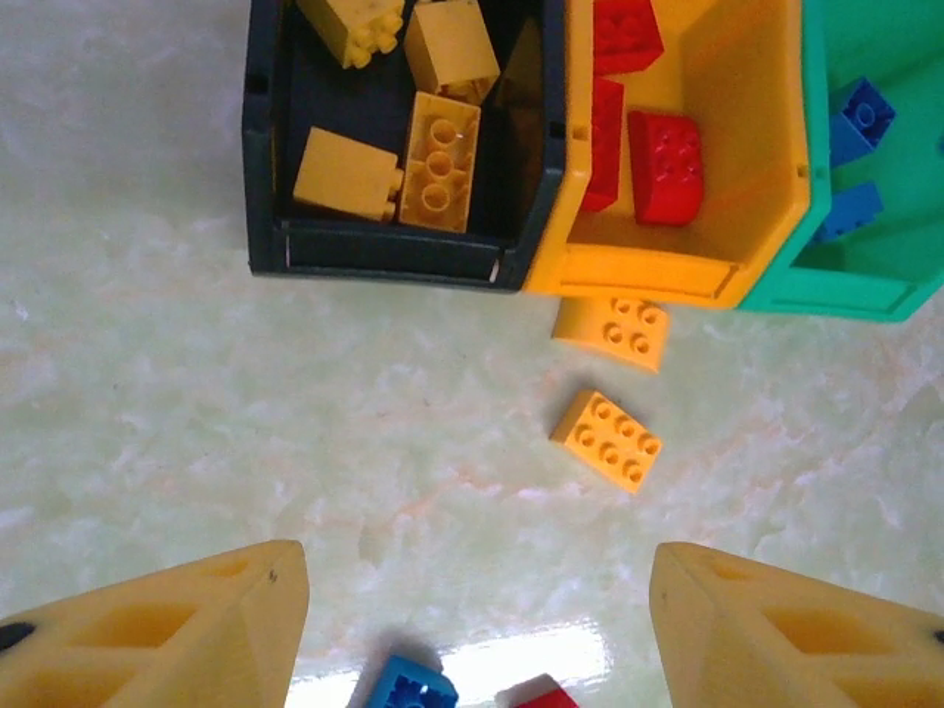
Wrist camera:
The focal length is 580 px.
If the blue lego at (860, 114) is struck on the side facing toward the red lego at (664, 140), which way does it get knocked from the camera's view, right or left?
right

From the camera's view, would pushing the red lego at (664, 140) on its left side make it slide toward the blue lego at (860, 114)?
yes

